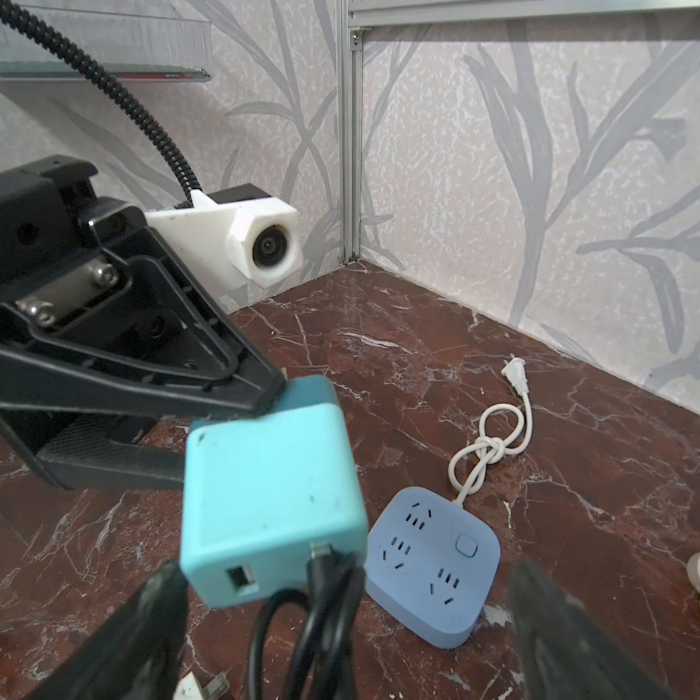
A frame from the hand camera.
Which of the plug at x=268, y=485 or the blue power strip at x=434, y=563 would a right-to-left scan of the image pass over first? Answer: the blue power strip
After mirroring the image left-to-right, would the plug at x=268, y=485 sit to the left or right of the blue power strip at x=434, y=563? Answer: right
